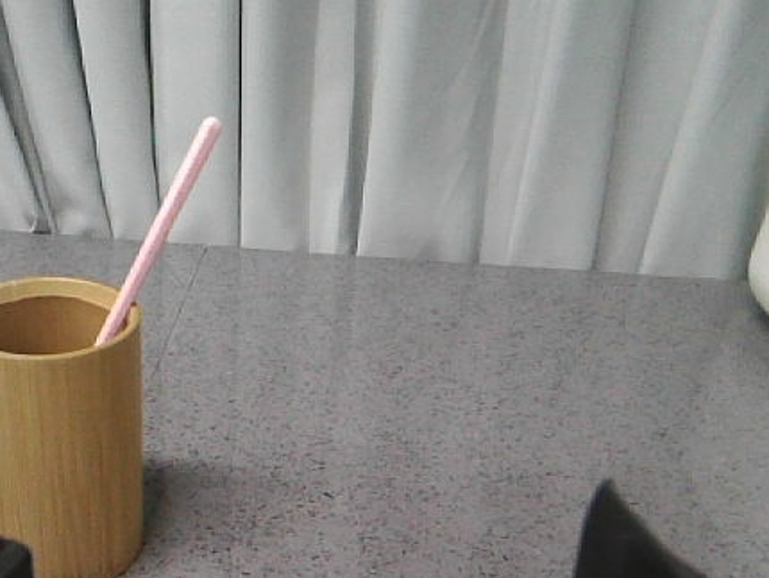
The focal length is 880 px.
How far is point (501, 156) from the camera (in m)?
0.775
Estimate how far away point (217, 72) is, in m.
0.739
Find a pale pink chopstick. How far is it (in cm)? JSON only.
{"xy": [192, 165], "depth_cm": 35.5}
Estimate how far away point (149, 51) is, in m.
0.757
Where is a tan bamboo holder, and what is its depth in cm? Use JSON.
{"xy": [49, 399], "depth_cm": 36.7}
